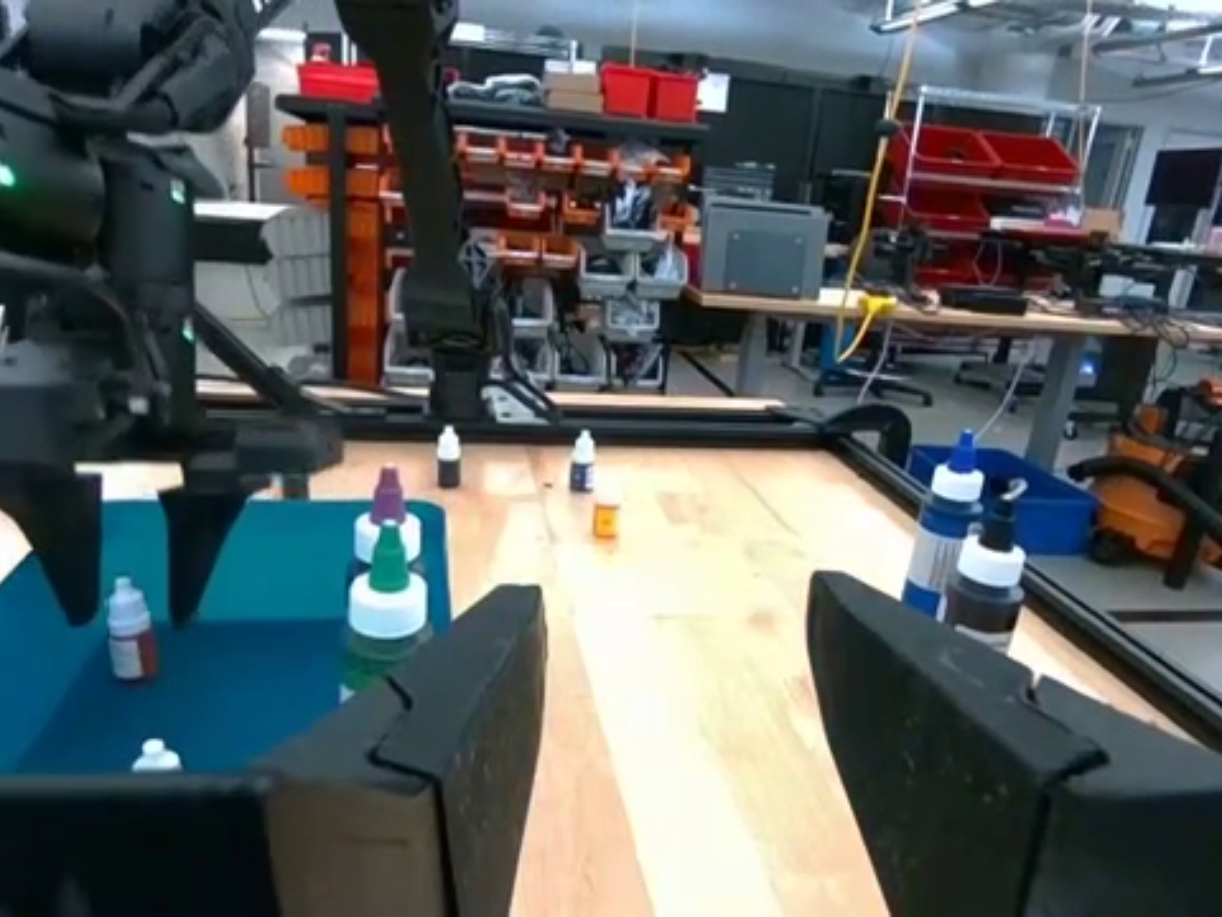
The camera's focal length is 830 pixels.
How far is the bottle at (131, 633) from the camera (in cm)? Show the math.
Physical span: about 5.0 cm
Endpoints: (126, 576), (136, 680)
Apparent span = sqrt((136 - 126)^2 + (680 - 576)^2) = 104 px
Depth = focal length * physical span / apparent span = 830 * 5.0 / 104 = 39.9 cm
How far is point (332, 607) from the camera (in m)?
0.457
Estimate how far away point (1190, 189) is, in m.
3.171
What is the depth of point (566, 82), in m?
2.105
